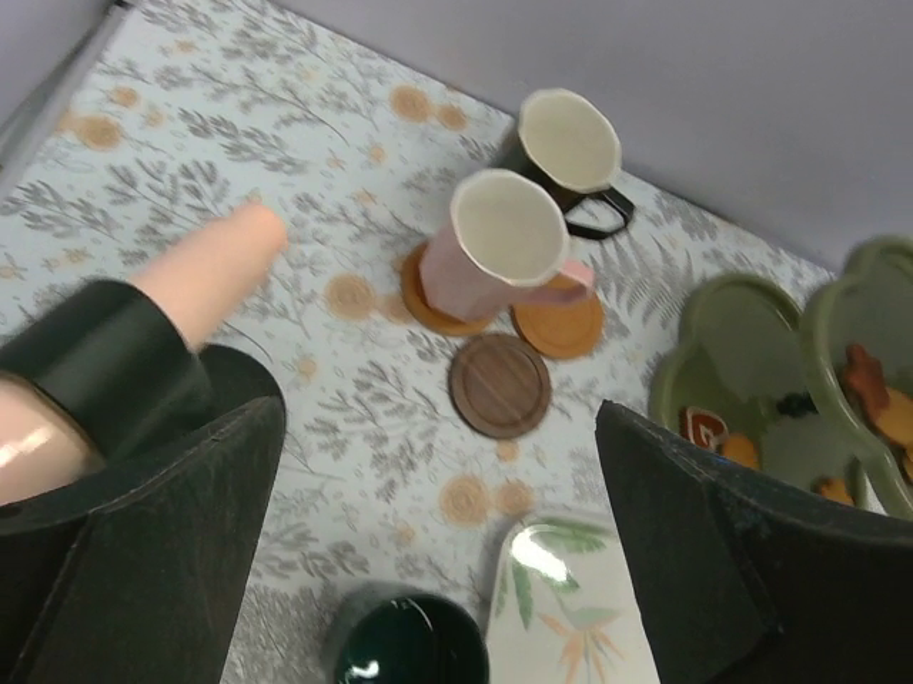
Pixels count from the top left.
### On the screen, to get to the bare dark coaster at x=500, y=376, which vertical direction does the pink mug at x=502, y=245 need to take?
Down.

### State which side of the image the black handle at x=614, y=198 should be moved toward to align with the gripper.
Left.

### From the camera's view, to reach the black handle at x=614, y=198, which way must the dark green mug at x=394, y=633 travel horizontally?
Right.

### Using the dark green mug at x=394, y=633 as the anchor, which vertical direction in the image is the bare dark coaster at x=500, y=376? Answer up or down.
Up.

